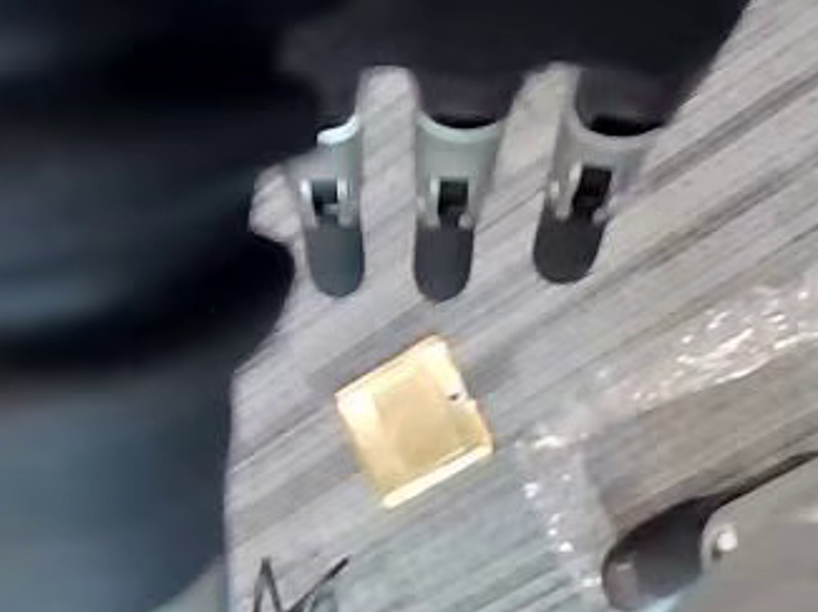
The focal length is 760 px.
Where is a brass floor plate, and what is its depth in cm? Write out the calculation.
Location: (414, 421)
Endpoints: (384, 365), (441, 480)
Size in the image = √((441 - 384)² + (480 - 365)²) = 128 px
True size ≈ 11.1 cm
Depth = focal length · true size / size in the image = 760 · 11.1 / 128 = 65.9 cm
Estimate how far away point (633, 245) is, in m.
0.64
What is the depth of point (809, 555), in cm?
19.9
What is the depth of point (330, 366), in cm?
67.4
